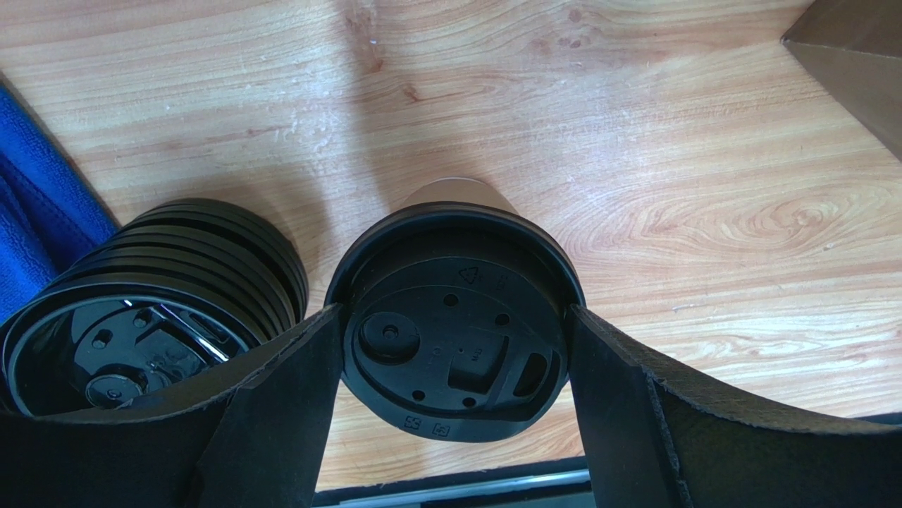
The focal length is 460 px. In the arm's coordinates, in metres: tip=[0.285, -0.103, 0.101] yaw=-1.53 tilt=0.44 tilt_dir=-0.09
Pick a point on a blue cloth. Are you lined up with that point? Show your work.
Blue cloth: pixel (54, 219)
Where the gripper would land: (455, 316)
Gap right in the picture ≈ -0.185 m
Gap up in the picture ≈ 0.006 m
Picture right, in the arm's axes = (cos(yaw), sin(yaw)) = (cos(-1.53), sin(-1.53)) = (0.041, -0.999)
Picture up, in the arm's axes = (-sin(yaw), cos(yaw)) = (0.999, 0.041)
Move = gap right × picture right + gap up × picture up = -0.185 × (0.041, -0.999) + 0.006 × (0.999, 0.041) = (-0.002, 0.185) m
Goal = tip + move = (0.285, -0.103) + (-0.002, 0.185) = (0.283, 0.082) m
Distance to move = √((-0.002)² + 0.185²) = 0.185 m
Lined up (within 0.02 m)? 0.185 ≥ 0.02, so no
